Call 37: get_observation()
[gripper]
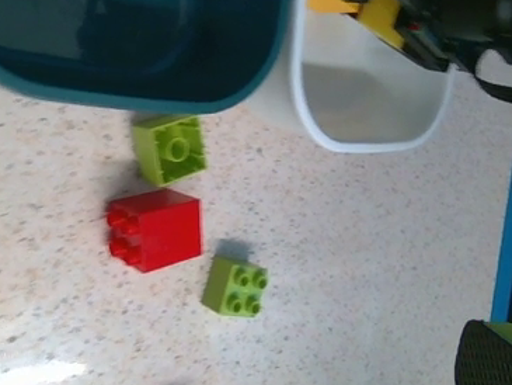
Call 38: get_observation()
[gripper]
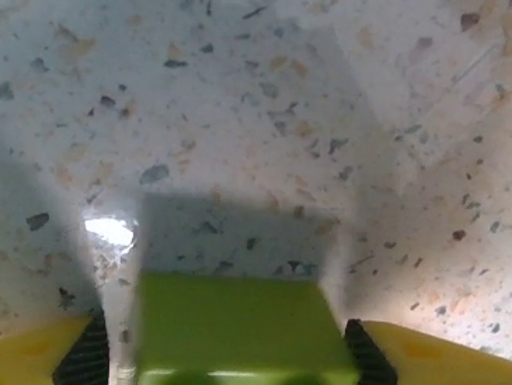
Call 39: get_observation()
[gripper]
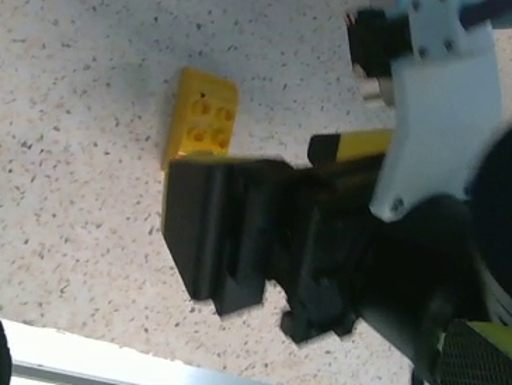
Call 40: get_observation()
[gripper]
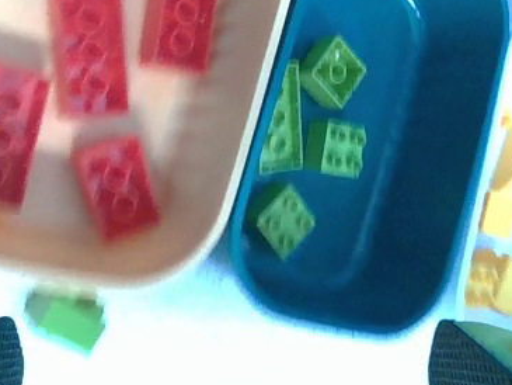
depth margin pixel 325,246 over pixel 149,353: 0.056 m
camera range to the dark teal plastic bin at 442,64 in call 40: 0.382 m
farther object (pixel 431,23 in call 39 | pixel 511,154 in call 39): pixel 431,23 in call 39
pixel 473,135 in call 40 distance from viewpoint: 0.351 m
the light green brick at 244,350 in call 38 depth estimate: 0.079 m
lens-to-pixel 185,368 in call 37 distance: 0.349 m
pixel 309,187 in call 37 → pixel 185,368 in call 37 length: 0.148 m
